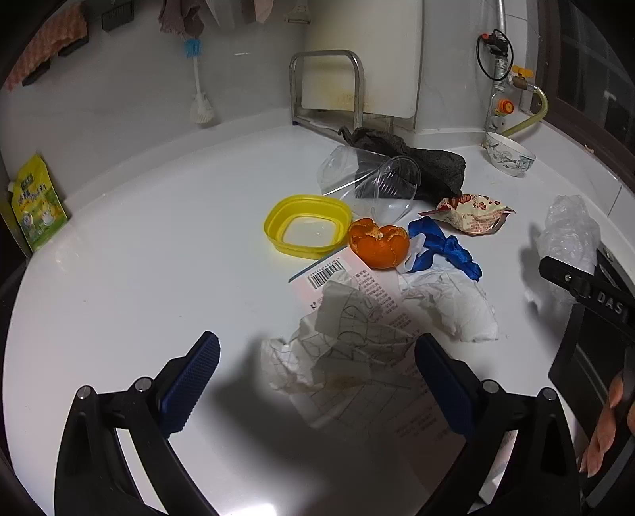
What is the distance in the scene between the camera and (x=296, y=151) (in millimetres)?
367

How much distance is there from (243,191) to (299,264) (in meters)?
0.14

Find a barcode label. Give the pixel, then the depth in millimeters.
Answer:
(330, 274), 178 millimeters

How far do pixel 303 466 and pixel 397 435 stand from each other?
0.183ft

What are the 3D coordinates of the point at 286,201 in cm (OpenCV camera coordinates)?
(-3.0, -6.3, 23.0)

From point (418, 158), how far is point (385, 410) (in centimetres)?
19.3

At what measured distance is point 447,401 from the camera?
7.2cm

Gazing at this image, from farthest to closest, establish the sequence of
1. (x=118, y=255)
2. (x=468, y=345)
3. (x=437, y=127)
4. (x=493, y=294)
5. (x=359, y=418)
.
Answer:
1. (x=437, y=127)
2. (x=118, y=255)
3. (x=493, y=294)
4. (x=468, y=345)
5. (x=359, y=418)

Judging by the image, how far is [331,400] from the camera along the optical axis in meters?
0.12

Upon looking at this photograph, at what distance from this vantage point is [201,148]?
0.41 meters

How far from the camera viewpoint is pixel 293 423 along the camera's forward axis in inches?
4.59

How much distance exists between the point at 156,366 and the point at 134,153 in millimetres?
428

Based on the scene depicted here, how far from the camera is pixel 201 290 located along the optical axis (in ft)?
0.59

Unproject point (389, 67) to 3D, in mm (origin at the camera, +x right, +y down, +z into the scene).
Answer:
(96, -265, 233)

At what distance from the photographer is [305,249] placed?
0.638ft

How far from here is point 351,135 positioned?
0.727 feet

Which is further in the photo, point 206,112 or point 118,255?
point 206,112

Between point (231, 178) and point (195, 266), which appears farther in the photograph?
point (231, 178)
